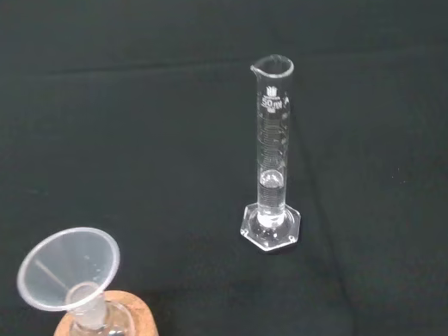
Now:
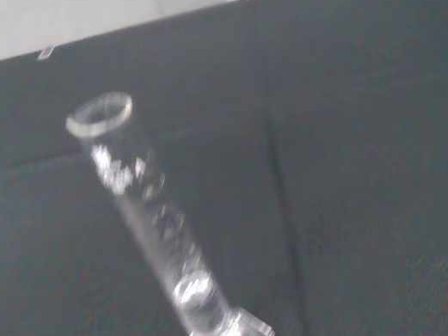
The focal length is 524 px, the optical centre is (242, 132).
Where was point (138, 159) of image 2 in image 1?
[286, 96]
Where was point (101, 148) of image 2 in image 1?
[272, 87]
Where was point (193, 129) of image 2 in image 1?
[219, 65]
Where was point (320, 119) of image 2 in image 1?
[322, 74]
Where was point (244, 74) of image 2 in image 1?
[256, 25]
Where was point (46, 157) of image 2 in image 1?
[93, 70]
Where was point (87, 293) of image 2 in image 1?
[160, 178]
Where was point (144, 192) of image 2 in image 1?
[282, 115]
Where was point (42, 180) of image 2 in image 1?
[95, 89]
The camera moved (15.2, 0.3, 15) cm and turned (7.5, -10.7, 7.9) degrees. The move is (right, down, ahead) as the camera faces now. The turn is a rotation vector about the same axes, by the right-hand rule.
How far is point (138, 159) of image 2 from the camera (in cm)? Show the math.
In image 1: (286, 96)
Lens distortion: small
Corrected for the turn = (286, 96) rotated by (-7.5, 10.7, -7.9) degrees = (386, 152)
Shift in x = 386 - 138 = 248 px
Pixels from centre = 386 - 242 = 144 px
Depth = (focal length * move right - pixels from centre * move ahead) / shift = (524 * 15.2 - 144 * 15) / 248 = (7964.8 - 2160) / 248 = 5804.8 / 248 = 23.4 cm
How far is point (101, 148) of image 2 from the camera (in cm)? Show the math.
In image 1: (272, 87)
Lens distortion: small
Corrected for the turn = (272, 87) rotated by (-7.5, 10.7, -7.9) degrees = (370, 145)
Shift in x = 370 - 101 = 269 px
Pixels from centre = 370 - 242 = 128 px
Depth = (focal length * move right - pixels from centre * move ahead) / shift = (524 * 15.2 - 128 * 15) / 269 = (7964.8 - 1920) / 269 = 6044.8 / 269 = 22.5 cm
